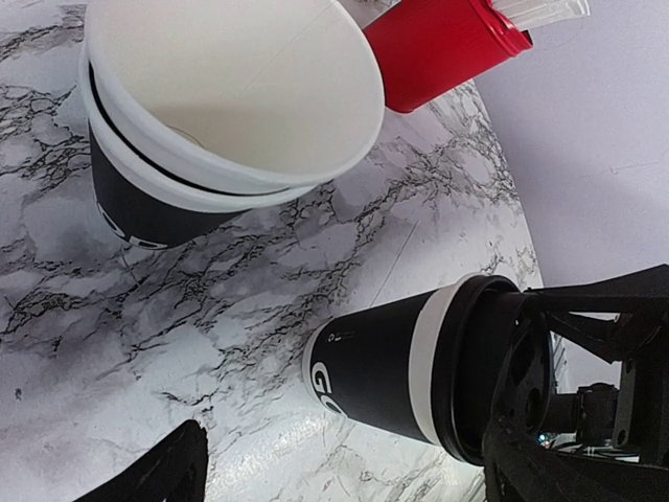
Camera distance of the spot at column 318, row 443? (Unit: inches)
8.1 inches.
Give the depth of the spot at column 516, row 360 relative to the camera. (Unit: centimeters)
Approximately 12.9 centimeters.
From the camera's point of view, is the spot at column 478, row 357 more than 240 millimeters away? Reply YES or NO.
NO
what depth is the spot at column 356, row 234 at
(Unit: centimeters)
I'd say 26.6 centimeters.
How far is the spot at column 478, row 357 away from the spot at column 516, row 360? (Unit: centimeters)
My estimate is 2.6 centimeters.
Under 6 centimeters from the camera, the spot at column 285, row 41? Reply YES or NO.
NO
